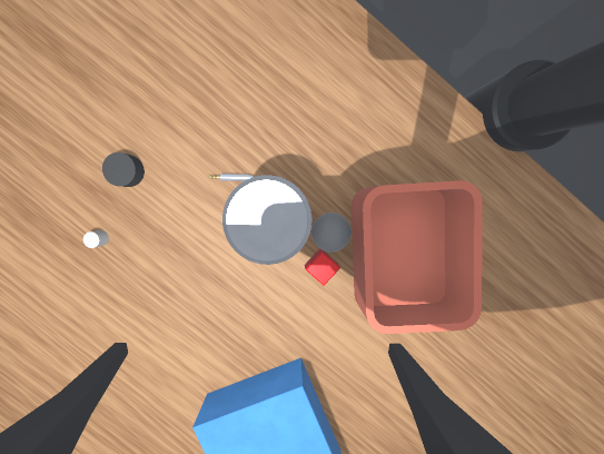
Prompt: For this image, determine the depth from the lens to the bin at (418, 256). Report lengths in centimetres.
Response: 37.9 centimeters

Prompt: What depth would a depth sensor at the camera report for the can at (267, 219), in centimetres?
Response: 26.2 centimeters

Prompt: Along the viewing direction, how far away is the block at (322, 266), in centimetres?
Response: 35.1 centimeters

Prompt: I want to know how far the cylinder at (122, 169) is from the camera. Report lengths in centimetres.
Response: 34.0 centimeters

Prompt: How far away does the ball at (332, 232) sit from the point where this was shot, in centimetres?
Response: 33.3 centimeters

